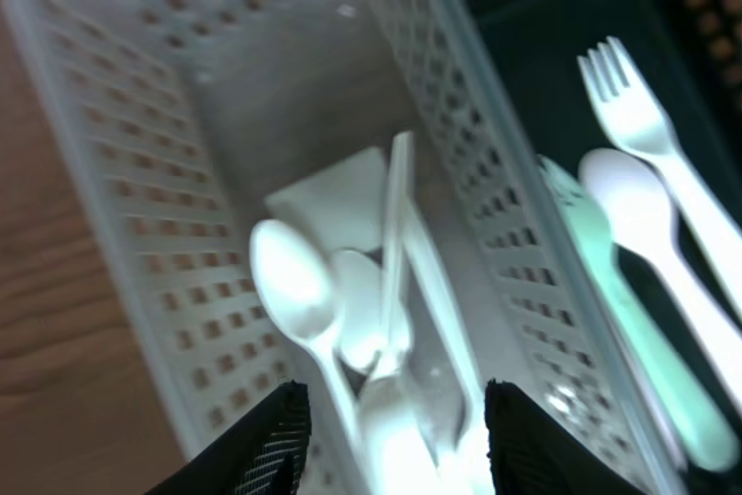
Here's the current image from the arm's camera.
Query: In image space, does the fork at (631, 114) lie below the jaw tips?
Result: No.
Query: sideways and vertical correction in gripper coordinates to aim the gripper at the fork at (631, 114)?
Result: To center the fork at (631, 114) on the tool axis, the gripper moves 10.9 cm to the right and 3.8 cm up.
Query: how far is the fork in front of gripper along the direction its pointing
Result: The approach-axis offset between the TCP and the fork is 13.8 cm.
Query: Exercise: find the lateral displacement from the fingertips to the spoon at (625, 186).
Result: For the fingers to line up with the spoon at (625, 186), the hand should shift 10.5 cm to the right.
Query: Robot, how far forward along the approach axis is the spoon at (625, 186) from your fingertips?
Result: Looking down the gripper's axis, the fingertips are behind the spoon at (625, 186) by 12.0 cm.
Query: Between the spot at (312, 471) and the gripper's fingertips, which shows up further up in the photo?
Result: In the photo, the gripper's fingertips appear further up.
